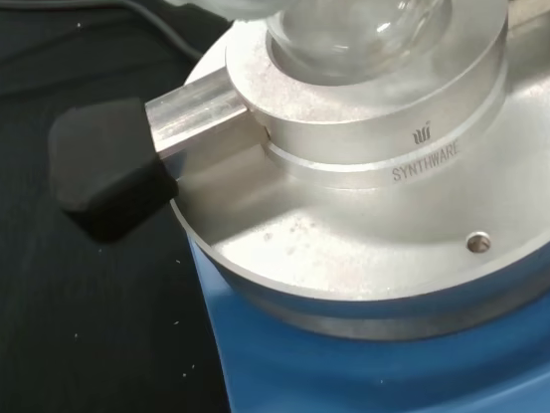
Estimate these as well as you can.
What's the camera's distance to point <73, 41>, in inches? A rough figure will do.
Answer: approximately 17 inches
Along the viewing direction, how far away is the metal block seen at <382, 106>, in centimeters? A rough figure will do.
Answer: approximately 15 centimeters
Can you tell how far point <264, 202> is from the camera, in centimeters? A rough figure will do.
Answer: approximately 18 centimeters
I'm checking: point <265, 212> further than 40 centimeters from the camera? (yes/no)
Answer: no
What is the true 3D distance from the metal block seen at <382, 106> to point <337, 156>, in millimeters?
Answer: approximately 19 millimeters
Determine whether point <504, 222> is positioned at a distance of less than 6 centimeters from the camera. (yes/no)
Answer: no
